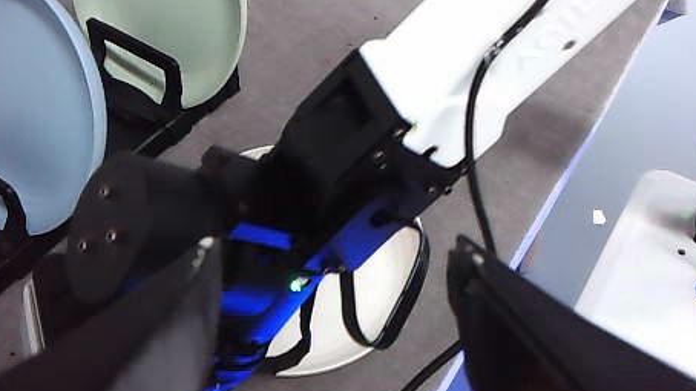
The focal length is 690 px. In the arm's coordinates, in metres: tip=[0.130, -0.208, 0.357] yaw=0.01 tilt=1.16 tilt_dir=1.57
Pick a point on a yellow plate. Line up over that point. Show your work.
Yellow plate: pixel (321, 351)
Where the gripper would land: below the image
Error right in the image ≈ -0.003 m
Error up in the image ≈ 0.163 m
Image right, in the arm's axes = (cos(yaw), sin(yaw)) = (cos(0.01), sin(0.01)) = (1.000, 0.010)
Image up, in the arm's axes = (-sin(yaw), cos(yaw)) = (-0.010, 1.000)
Move = error right × image right + error up × image up = -0.003 × (1.000, 0.010) + 0.163 × (-0.010, 1.000) = (-0.005, 0.163) m
Target = tip + move = (0.130, -0.208) + (-0.005, 0.163) = (0.125, -0.045) m
Distance to move = √((-0.005)² + 0.163²) = 0.163 m
Lined up before moving (within 0.02 m)? 0.163 ≥ 0.02, so no
